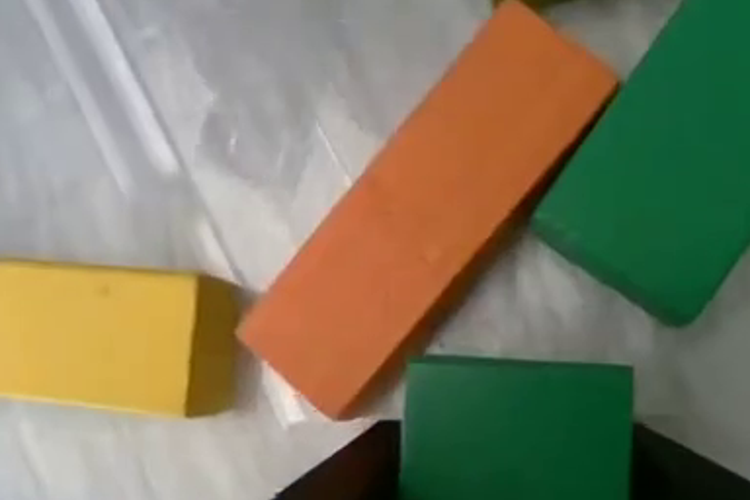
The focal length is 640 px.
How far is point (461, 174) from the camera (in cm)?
10.1
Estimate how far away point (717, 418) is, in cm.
10.8
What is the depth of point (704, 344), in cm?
10.9
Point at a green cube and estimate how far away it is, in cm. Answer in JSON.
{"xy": [514, 469], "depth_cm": 8.5}
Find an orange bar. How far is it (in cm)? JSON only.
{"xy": [358, 297], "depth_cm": 10.3}
